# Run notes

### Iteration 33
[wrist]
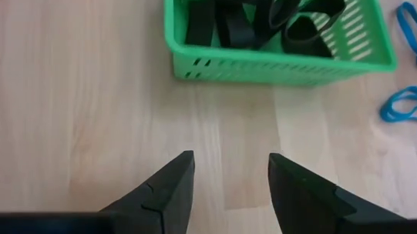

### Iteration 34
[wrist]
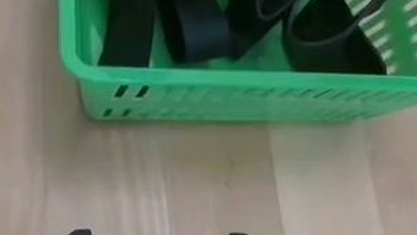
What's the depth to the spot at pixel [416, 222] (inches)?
8.3
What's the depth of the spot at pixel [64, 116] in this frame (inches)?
6.7
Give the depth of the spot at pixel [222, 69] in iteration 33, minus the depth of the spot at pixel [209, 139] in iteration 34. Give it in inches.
-1.4
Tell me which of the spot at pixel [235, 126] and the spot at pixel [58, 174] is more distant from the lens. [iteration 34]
spot at pixel [235, 126]
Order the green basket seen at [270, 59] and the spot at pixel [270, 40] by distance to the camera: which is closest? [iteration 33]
green basket seen at [270, 59]
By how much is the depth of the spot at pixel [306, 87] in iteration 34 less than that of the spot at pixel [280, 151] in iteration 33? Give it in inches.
1.6
